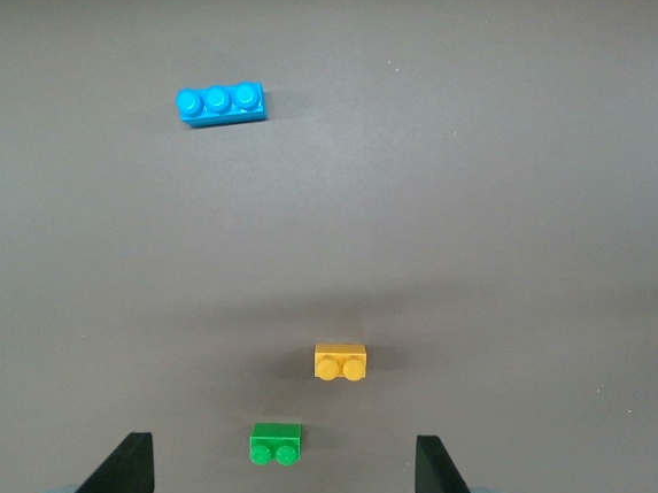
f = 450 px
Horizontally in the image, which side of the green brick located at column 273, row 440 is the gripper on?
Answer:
right
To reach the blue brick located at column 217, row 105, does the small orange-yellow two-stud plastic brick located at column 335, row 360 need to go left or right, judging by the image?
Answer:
left
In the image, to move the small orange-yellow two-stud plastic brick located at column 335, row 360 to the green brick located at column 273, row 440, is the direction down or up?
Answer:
down
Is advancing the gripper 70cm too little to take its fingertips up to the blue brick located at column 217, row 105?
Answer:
no
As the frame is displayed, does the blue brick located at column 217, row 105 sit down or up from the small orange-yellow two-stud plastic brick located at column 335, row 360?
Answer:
up
